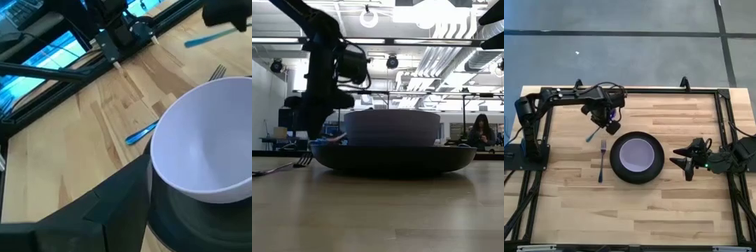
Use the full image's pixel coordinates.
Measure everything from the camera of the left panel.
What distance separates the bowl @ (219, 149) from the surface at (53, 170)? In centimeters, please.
Close to 32.5 centimeters.

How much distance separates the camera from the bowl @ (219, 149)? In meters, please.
0.339 meters.

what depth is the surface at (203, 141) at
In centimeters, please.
Somewhere near 34.9 centimeters.

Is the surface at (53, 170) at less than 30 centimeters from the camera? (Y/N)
N

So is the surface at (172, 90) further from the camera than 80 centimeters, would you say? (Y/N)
N

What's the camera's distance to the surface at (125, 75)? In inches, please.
Roughly 25.4 inches.

